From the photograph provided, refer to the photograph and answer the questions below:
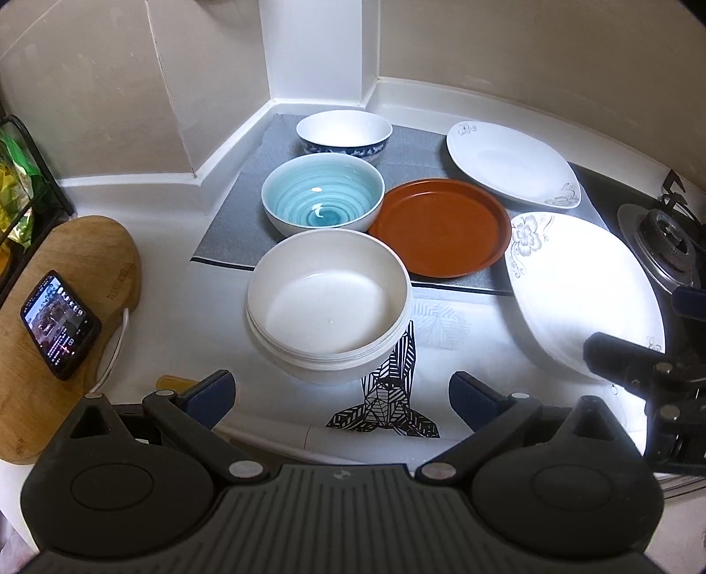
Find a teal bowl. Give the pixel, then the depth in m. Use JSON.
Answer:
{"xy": [322, 198], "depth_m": 0.355}

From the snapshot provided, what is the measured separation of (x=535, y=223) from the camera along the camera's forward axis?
0.321 metres

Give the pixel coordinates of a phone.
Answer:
(60, 324)

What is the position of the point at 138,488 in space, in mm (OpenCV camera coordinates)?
(-40, 38, 46)

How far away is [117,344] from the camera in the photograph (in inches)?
10.05

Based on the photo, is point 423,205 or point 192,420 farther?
point 423,205

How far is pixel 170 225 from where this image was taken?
36.4 cm

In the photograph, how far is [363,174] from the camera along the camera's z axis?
335mm

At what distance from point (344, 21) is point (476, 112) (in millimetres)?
308

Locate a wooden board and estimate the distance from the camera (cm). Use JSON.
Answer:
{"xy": [93, 247], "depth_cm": 32.7}

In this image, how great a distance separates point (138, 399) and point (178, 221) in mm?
227

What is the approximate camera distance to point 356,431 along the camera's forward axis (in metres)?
0.216

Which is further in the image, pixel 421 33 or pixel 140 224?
pixel 421 33

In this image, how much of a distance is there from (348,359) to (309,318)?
0.082 meters

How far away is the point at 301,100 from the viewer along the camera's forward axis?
1.473 feet

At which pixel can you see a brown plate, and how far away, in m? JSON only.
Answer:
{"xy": [439, 227], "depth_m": 0.336}

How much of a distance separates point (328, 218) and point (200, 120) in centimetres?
19.1

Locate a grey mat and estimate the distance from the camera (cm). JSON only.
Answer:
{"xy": [238, 220], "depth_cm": 35.0}

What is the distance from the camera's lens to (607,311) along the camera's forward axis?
27.1cm

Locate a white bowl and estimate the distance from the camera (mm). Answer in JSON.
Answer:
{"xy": [329, 304], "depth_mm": 287}

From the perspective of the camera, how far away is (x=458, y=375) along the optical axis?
12.9 centimetres

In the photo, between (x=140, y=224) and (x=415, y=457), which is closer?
(x=415, y=457)

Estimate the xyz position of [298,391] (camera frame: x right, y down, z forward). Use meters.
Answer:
(-0.034, 0.075, 0.242)
